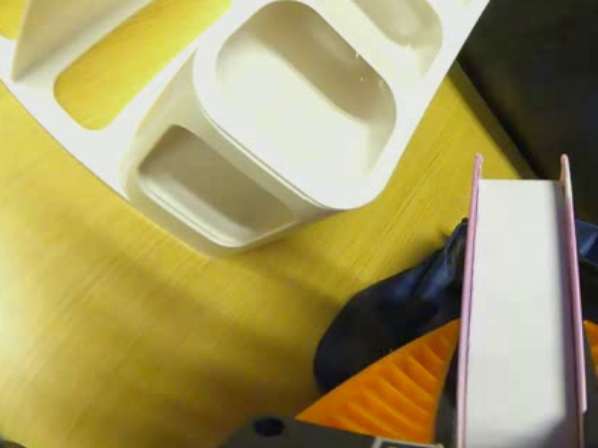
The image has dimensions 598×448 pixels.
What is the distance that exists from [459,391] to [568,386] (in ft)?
0.09

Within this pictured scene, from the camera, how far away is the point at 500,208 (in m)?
0.14

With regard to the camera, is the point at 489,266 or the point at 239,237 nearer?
the point at 489,266

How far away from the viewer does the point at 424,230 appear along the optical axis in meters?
0.42

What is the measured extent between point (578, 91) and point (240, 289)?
413 millimetres

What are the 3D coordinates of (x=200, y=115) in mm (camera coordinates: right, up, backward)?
(-42, 45, -181)

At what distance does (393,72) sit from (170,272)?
201 millimetres

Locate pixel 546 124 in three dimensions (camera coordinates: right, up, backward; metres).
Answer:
(0.292, 0.133, -0.475)

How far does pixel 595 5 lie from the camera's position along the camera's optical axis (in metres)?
0.32

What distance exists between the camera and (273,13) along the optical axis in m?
0.20

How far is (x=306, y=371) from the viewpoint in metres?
0.33

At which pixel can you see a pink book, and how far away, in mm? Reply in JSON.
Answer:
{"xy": [521, 349], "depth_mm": 108}

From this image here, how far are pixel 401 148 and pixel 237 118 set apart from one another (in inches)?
3.28

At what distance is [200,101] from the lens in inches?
6.99

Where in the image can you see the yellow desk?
(43, 289)

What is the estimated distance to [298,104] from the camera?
8.71 inches

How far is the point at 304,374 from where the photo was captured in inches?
13.08

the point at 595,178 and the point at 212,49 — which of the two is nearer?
the point at 212,49

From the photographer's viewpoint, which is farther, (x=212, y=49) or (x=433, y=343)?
(x=212, y=49)
